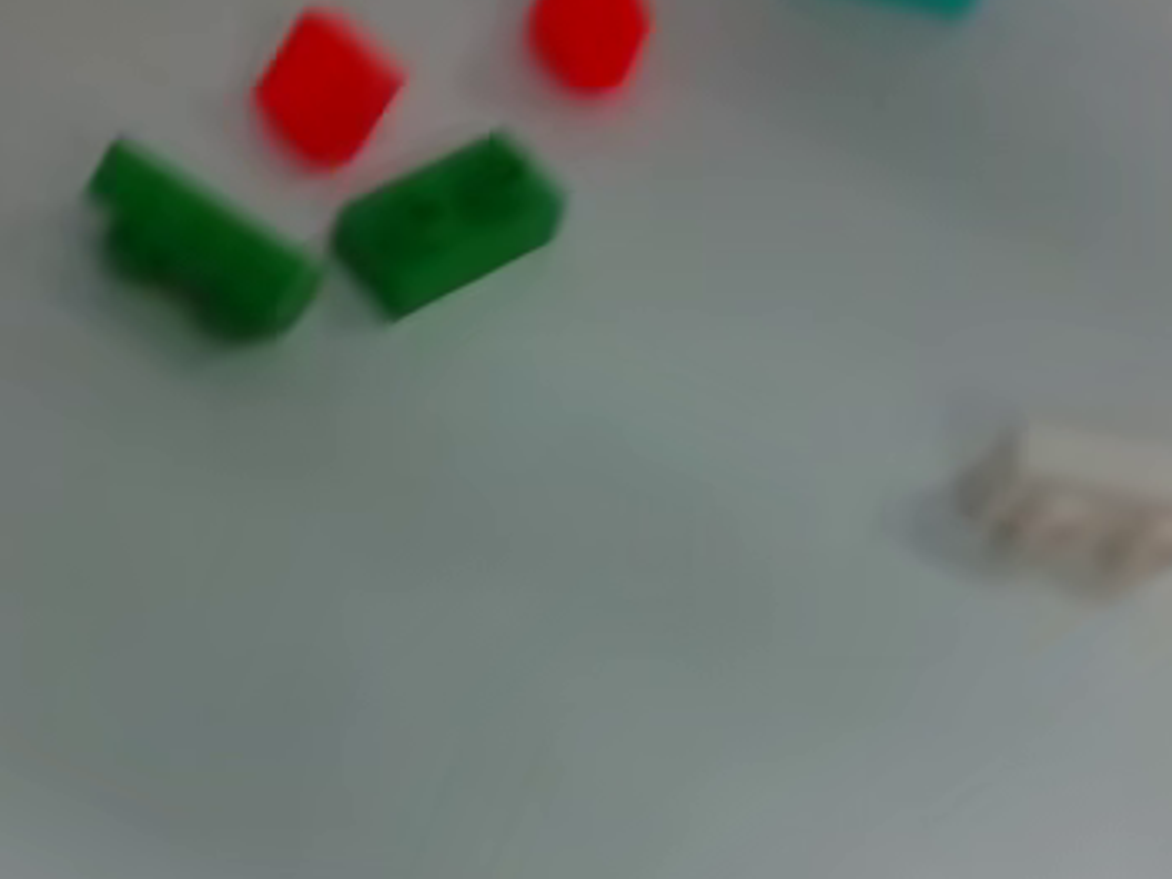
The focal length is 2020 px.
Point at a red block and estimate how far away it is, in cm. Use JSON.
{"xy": [331, 84], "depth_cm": 30.0}
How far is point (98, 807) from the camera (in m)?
0.25
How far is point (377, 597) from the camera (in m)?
0.27
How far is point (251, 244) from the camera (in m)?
0.28
